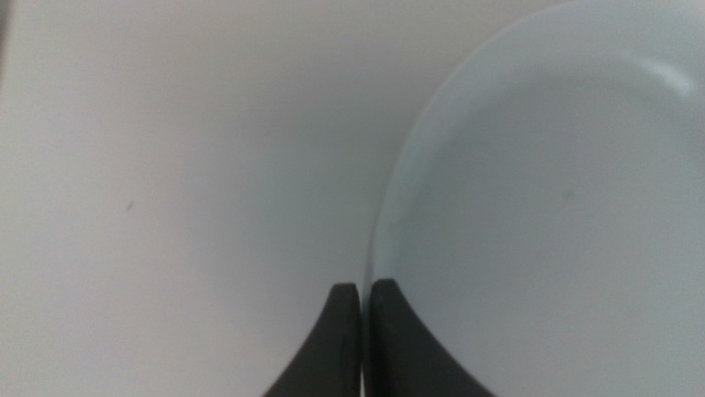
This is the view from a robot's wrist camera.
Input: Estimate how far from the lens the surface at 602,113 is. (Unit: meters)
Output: 0.161m
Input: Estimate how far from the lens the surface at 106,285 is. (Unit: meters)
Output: 0.168m
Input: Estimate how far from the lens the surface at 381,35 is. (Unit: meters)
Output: 0.192m
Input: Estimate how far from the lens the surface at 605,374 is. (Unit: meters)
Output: 0.160m
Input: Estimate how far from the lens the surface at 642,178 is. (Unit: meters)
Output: 0.163m
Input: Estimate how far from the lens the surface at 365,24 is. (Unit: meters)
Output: 0.192m
